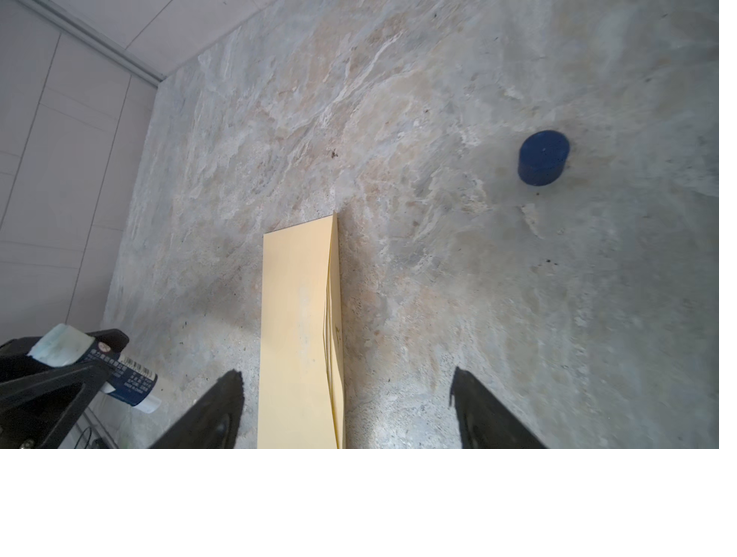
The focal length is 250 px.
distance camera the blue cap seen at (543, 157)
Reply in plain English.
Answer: Approximately 15.5 centimeters.
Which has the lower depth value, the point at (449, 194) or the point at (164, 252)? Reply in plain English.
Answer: The point at (449, 194).
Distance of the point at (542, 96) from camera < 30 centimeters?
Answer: Yes
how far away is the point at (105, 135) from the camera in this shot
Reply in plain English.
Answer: Approximately 61.2 centimeters.
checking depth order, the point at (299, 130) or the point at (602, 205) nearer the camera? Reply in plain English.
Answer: The point at (602, 205), I think.
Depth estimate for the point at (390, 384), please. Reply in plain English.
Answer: 20.4 centimeters from the camera.
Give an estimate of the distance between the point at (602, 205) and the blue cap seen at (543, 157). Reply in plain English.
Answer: Around 4.5 centimeters.
